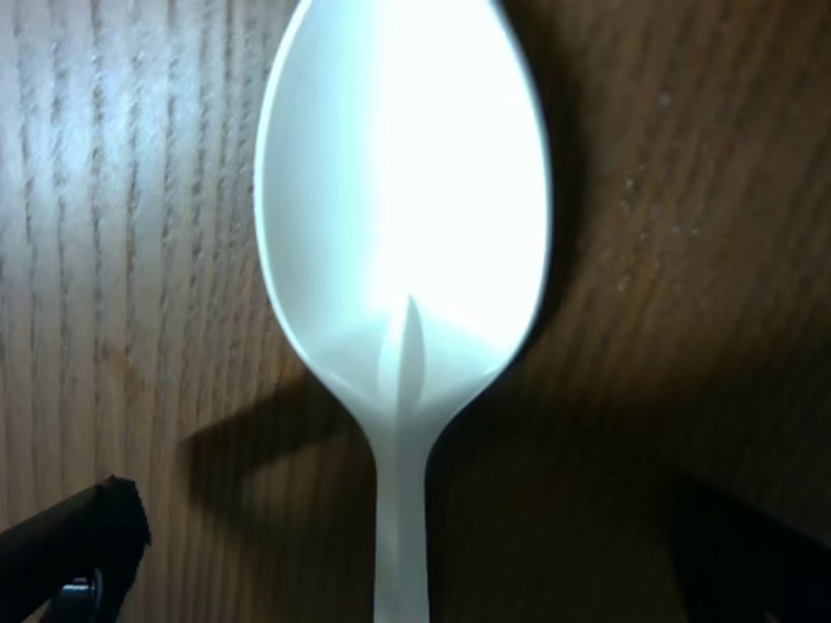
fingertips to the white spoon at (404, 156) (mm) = 58
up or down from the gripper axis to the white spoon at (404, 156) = up
